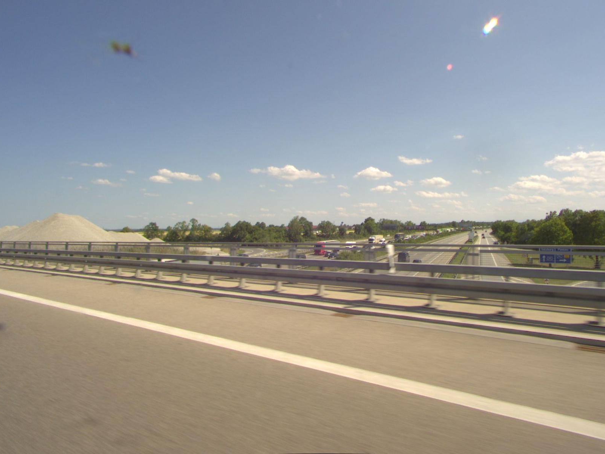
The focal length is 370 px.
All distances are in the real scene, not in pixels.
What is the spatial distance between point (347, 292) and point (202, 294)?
388 cm

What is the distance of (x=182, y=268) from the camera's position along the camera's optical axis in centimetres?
1163

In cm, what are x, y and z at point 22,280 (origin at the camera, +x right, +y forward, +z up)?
(-973, 1346, -181)

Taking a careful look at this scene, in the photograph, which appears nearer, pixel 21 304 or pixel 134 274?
pixel 21 304

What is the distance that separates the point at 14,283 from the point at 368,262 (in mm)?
11759

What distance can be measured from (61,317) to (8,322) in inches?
30.5

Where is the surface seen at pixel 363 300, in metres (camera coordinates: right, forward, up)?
(1.36, 8.06, -1.54)

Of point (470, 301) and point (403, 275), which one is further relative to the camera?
point (403, 275)

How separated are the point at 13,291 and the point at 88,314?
17.3 feet

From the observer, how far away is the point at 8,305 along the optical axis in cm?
861

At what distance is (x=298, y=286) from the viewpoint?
33.2 ft

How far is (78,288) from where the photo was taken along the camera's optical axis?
11.3 meters

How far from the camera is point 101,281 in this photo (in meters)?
13.1

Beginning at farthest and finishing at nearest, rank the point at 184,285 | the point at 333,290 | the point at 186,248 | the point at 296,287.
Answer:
the point at 186,248
the point at 184,285
the point at 296,287
the point at 333,290

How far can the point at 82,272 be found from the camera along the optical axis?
15.1 meters

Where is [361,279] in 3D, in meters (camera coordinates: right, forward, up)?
(1.26, 7.74, -1.05)

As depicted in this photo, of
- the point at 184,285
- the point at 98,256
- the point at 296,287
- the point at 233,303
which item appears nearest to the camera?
the point at 233,303

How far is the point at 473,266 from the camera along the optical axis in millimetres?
7565

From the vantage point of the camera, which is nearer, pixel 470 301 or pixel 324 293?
pixel 470 301

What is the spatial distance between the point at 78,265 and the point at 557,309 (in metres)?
19.1

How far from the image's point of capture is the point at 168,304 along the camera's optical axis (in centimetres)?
861

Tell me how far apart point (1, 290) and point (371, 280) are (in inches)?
416

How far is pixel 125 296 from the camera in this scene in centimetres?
971
